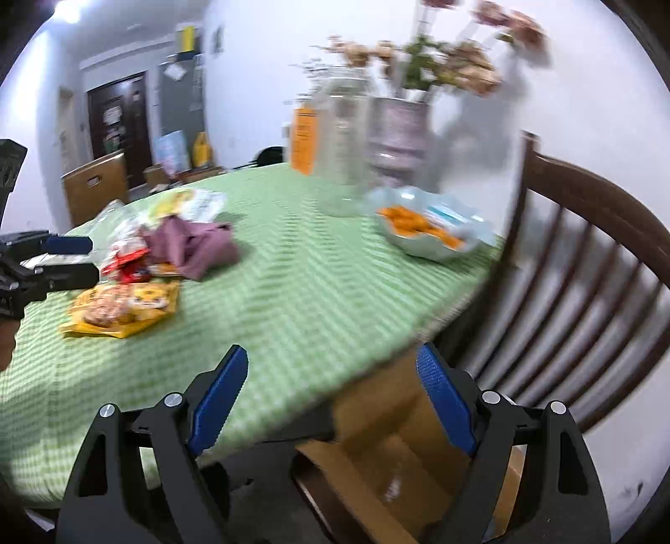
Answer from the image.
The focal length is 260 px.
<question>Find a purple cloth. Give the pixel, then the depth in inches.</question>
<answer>[193, 247], 13.0 in</answer>
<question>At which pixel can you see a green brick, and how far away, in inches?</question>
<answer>not visible</answer>
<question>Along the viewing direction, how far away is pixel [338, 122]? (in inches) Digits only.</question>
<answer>15.5</answer>
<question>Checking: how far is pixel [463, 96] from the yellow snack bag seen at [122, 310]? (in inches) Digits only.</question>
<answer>27.8</answer>
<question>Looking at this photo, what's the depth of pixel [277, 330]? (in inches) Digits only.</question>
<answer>10.3</answer>
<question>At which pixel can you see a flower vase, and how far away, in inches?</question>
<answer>[398, 134], 16.5 in</answer>
